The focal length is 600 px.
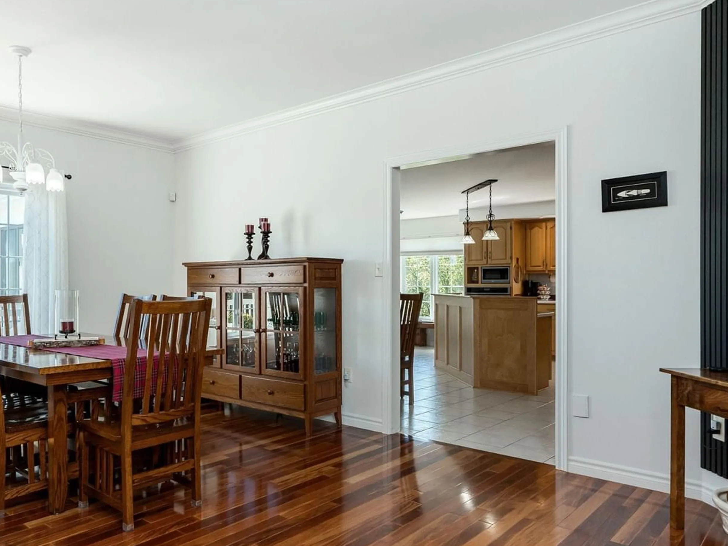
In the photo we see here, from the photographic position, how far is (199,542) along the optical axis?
2.44 m

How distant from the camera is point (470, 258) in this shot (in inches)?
408

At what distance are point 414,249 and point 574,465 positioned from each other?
318 inches

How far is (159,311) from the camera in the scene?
2605mm

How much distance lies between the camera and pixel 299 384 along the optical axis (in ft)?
14.4

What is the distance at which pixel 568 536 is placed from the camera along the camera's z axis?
2.66 metres

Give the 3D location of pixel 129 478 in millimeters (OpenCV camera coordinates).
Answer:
(-1055, 926, 2531)

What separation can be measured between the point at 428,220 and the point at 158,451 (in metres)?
8.83

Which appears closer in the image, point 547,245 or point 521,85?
point 521,85

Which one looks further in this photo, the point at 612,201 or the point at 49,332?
the point at 49,332

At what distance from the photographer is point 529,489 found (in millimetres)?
3268

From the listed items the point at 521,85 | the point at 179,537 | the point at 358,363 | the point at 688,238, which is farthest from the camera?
the point at 358,363

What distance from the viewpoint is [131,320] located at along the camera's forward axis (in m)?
2.56

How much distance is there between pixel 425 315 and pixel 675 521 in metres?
8.74

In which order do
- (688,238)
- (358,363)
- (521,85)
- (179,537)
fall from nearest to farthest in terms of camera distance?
(179,537) < (688,238) < (521,85) < (358,363)

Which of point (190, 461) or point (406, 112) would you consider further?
point (406, 112)

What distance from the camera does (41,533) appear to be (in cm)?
245

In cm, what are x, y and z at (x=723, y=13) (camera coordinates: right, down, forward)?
(171, -124, 316)

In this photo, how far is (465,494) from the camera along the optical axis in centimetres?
316

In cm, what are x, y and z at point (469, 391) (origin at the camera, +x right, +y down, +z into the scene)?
(108, 124, 629)

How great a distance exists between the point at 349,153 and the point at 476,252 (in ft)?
19.6

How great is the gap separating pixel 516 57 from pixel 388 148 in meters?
1.06

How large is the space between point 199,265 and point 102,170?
1.42m
